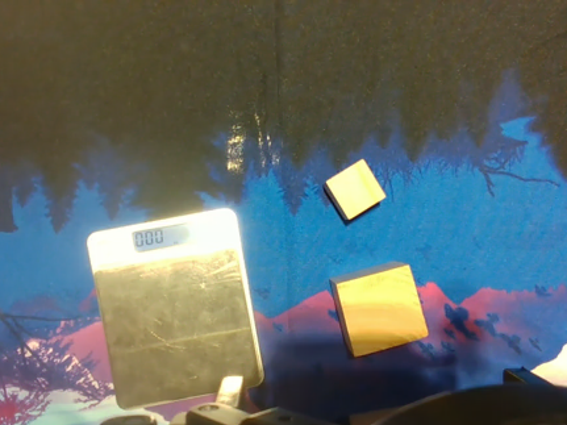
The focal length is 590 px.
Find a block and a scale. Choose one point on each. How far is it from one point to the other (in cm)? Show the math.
Block: pixel (375, 294), depth ≈ 37.7 cm
Scale: pixel (169, 267), depth ≈ 41.4 cm
Gap across the image ≈ 13.8 cm
Depth gap = 41.4 − 37.7 = 3.7 cm
Total distance = √(gap across the image² + depth gap²) = √(13.8² + 3.7²) = 14.3 cm
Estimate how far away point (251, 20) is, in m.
0.425
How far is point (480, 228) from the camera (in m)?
0.426
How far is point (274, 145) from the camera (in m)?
0.425
